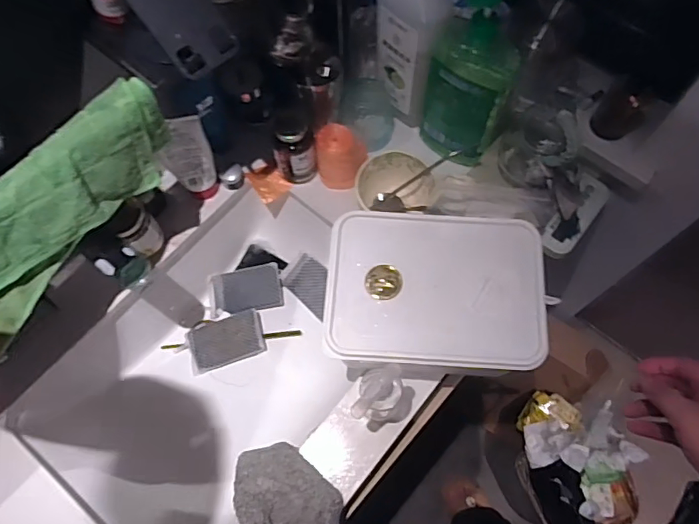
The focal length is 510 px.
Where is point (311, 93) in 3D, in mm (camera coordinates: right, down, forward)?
(-52, -241, 745)

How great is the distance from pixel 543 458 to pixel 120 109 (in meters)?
1.041

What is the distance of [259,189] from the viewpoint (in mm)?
811

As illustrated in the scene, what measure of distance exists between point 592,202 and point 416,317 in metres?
0.359

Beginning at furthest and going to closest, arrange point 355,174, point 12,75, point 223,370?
1. point 223,370
2. point 355,174
3. point 12,75

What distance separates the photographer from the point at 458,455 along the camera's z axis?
4.392 feet

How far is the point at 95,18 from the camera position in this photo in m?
0.566

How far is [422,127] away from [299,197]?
22.0cm

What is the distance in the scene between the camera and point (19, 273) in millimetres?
544

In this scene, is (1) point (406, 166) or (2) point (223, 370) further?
(2) point (223, 370)

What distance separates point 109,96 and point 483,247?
43.8 cm

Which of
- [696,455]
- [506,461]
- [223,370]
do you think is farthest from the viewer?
[506,461]

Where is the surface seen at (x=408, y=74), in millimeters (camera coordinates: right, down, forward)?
(86, -268, 738)

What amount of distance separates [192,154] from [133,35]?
0.593 feet

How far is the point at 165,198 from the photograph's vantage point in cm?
79.5

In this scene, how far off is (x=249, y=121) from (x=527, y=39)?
42.6cm

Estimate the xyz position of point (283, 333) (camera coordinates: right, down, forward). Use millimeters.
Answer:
(-106, 118, 841)

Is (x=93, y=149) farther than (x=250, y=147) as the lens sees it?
No

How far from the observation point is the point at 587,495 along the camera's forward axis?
102.2 centimetres

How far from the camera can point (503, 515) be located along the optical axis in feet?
4.128

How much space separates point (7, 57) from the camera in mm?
498

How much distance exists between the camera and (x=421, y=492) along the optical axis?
1319 millimetres

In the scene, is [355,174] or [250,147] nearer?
[355,174]
